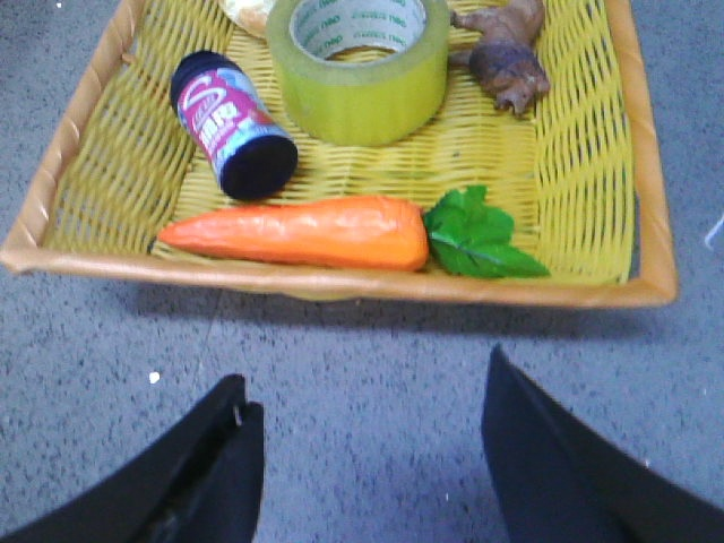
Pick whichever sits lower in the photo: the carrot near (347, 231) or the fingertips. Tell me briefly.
The fingertips are lower in the photo.

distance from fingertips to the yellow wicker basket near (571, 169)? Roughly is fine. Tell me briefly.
approx 0.24 m

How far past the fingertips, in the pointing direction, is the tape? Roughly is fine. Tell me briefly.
0.23 m along the approach axis.

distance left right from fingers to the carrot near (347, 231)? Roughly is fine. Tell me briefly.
Just about 0.01 m left.

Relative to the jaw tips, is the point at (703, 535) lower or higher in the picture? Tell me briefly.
In the picture, the point at (703, 535) appears lower than the jaw tips.

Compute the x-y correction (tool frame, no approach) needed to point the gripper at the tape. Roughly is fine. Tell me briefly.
It needs 0.00 m right and 0.04 m up.

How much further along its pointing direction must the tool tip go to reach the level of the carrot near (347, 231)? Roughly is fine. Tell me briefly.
0.16 m from the fingertips.

